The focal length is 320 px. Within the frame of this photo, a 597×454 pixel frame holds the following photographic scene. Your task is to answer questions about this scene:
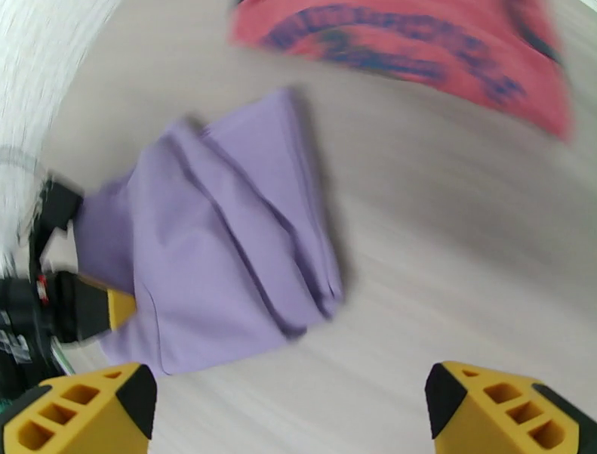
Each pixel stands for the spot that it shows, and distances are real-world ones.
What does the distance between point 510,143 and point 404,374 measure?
0.588 feet

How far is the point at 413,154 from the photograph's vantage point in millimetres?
207

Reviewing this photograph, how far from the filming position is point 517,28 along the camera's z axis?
161 millimetres

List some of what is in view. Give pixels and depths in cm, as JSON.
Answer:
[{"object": "lavender garment", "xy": [222, 245], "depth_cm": 23.2}]

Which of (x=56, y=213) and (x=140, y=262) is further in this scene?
(x=140, y=262)

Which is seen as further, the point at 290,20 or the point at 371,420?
the point at 290,20

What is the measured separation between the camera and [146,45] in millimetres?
332

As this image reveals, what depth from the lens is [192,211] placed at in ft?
0.819

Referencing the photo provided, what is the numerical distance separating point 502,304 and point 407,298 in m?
0.069

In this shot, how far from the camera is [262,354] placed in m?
0.226

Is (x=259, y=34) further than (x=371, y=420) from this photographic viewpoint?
Yes

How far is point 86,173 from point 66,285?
0.191 metres

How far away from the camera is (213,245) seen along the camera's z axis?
23.4cm

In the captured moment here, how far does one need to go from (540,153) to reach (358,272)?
0.165 metres

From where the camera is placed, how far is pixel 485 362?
172 millimetres

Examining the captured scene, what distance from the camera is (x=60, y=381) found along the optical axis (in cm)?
6.3

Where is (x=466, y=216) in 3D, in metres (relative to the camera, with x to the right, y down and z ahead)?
(0.112, -0.007, 0.190)

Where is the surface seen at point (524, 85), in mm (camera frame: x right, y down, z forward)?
(157, -98, 156)
